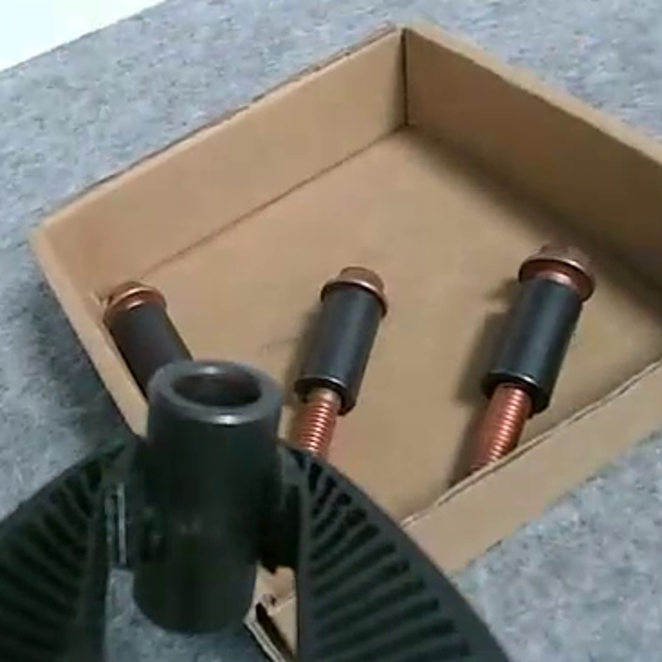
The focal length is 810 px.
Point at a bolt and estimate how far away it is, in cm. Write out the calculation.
Location: (354, 300)
Edge pixels: (307, 350), (365, 369)
Apparent size = √((365 − 307)² + (369 − 350)²) = 61 px
Physical size ≈ 1.7 cm
Distance from the camera = focal length × physical size ÷ apparent size = 810 × 1.7 ÷ 61 = 22.6 cm
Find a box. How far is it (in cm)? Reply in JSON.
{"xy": [417, 161], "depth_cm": 28.4}
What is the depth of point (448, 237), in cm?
25.6
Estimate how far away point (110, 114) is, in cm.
36.0
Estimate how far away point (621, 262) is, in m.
0.232
